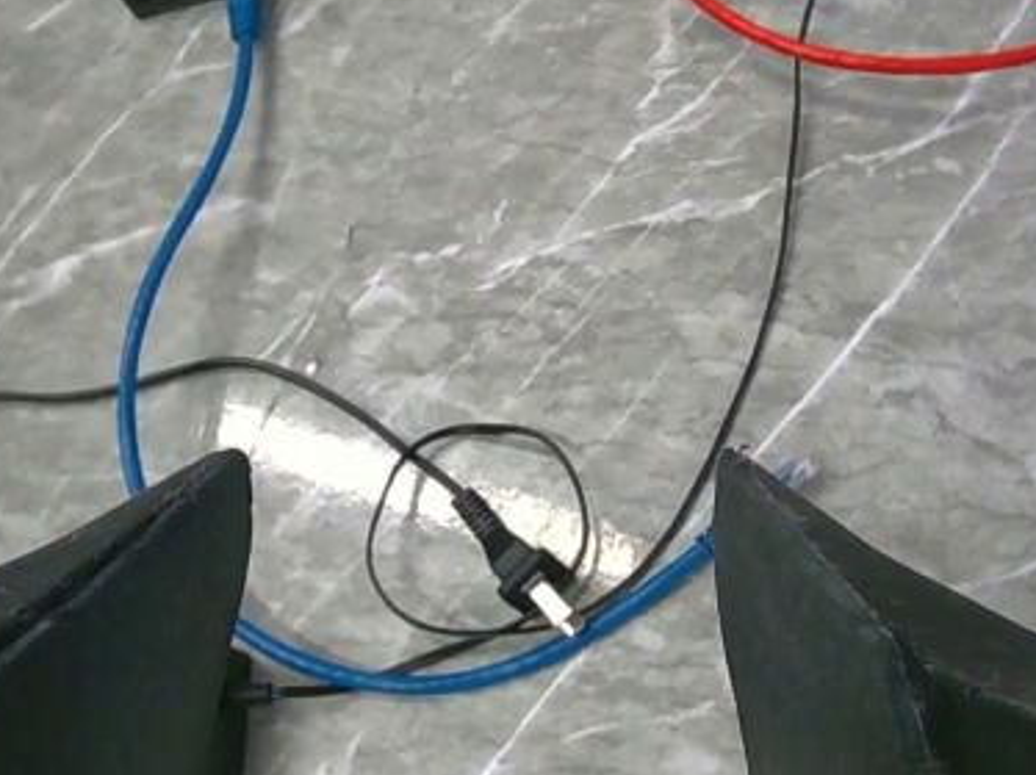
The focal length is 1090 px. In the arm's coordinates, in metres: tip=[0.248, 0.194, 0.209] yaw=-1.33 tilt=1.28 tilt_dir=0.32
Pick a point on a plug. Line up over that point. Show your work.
Plug: pixel (533, 577)
Spot straight below the gripper: (663, 659)
Error right in the image ≈ -0.035 m
Error up in the image ≈ 0.023 m
Image right, in the arm's axes = (cos(yaw), sin(yaw)) = (cos(-1.33), sin(-1.33)) = (0.238, -0.971)
Image up, in the arm's axes = (-sin(yaw), cos(yaw)) = (0.971, 0.238)
Move = error right * image right + error up * image up = -0.035 * (0.238, -0.971) + 0.023 * (0.971, 0.238) = (0.014, 0.039) m
Goal = tip + move = (0.248, 0.194) + (0.014, 0.039) = (0.262, 0.233) m
Length of the move = sqrt(0.014^2 + 0.039^2) = 0.041 m
Lined up before the move (within 0.02 m)? 0.041 >= 0.02, so no
